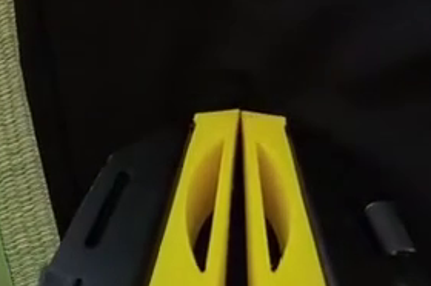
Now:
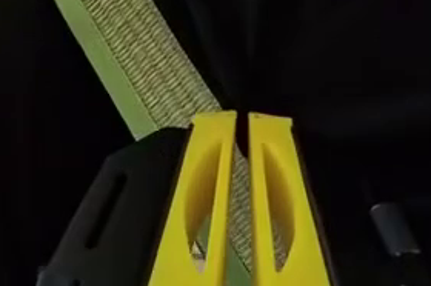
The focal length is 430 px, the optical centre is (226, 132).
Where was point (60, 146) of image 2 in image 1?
out of view
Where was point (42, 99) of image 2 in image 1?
out of view
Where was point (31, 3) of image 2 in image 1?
out of view
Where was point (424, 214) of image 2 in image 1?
out of view
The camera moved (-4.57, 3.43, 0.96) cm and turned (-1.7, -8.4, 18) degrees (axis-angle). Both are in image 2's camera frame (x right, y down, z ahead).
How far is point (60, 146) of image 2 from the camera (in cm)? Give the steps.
In image 1: out of view, so can't triangulate
Estimated depth ≈ 19.4 cm
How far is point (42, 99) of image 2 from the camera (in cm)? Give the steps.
In image 1: out of view, so can't triangulate
Estimated depth ≈ 19.3 cm
